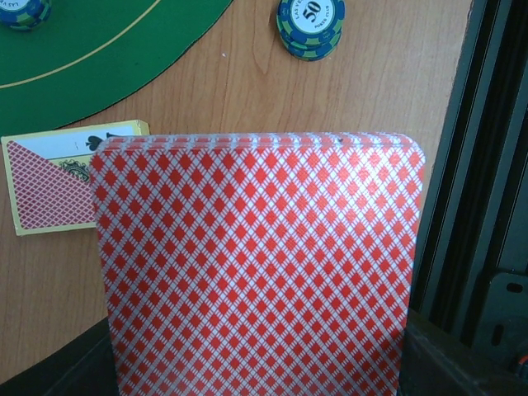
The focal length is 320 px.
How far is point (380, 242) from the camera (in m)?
0.066
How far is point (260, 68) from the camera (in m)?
0.215
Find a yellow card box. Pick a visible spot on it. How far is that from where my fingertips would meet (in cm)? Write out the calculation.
Where the fingertips would meet: at (263, 315), depth ≈ 9.5 cm
Yellow card box: at (46, 162), depth ≈ 20.4 cm
Forward = object depth - fingertip depth = 20.4 - 9.5 = 10.9 cm
Right of the fingertips ≈ -13.7 cm
Down from the fingertips ≈ -5.8 cm
Distance = sqrt(forward^2 + right^2 + down^2) = sqrt(10.9^2 + (-13.7)^2 + (-5.8)^2) = 18.4 cm
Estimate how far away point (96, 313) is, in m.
0.234
